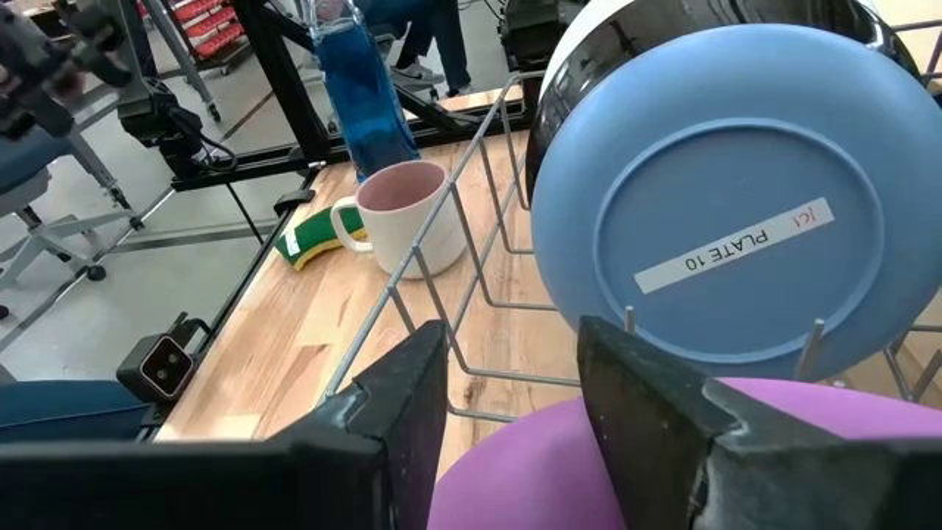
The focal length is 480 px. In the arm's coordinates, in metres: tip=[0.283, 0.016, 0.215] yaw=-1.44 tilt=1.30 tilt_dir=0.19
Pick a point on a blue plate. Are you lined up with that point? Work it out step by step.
Blue plate: at (746, 225)
Going straight down, the gripper lands at: (531, 405)
Gap right in the image ≈ 0.101 m
Gap up in the image ≈ 0.104 m
Image right, in the arm's axes = (cos(yaw), sin(yaw)) = (cos(-1.44), sin(-1.44)) = (0.130, -0.991)
Image up, in the arm's axes = (-sin(yaw), cos(yaw)) = (0.991, 0.130)
Move = gap right * image right + gap up * image up = 0.101 * (0.130, -0.991) + 0.104 * (0.991, 0.130) = (0.116, -0.087) m
Target = tip + move = (0.283, 0.016) + (0.116, -0.087) = (0.399, -0.071) m
Distance to move = sqrt(0.116^2 + (-0.087)^2) = 0.145 m
Lined up (within 0.02 m)? 0.145 >= 0.02, so no
